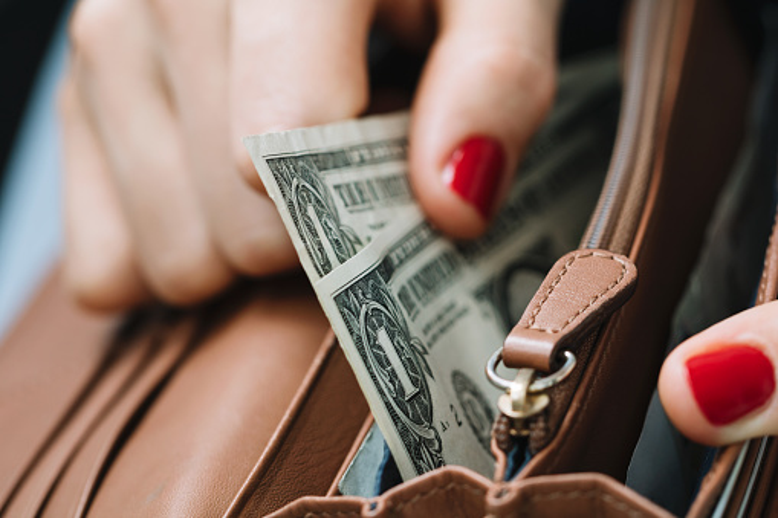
In camera coordinates, the leather zipper tab has a depth of 165 millimeters.
Measured point to point, the metal zipper pull at [521, 398] and the leather zipper tab at [569, 307] are 16 millimeters apart.
The metal zipper pull is at a depth of 160 millimeters.
Seen from the camera, of the spot at pixel [566, 321] and the spot at pixel [683, 303] the further one is the spot at pixel [683, 303].
